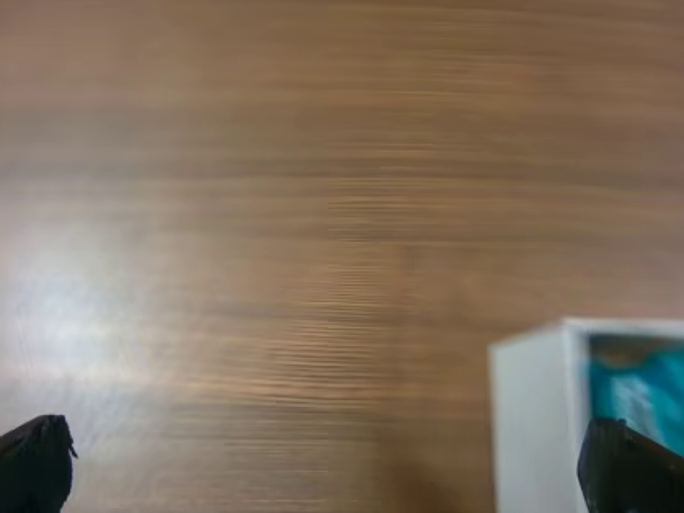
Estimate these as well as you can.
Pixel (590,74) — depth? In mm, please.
Its depth is about 381mm.
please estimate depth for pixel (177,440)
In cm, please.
29.6cm or so.
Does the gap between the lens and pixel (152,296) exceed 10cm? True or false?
true
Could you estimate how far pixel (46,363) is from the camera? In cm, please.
About 30.3cm.
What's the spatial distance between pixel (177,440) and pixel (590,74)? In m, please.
approx 0.368m
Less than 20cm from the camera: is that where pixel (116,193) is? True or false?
false
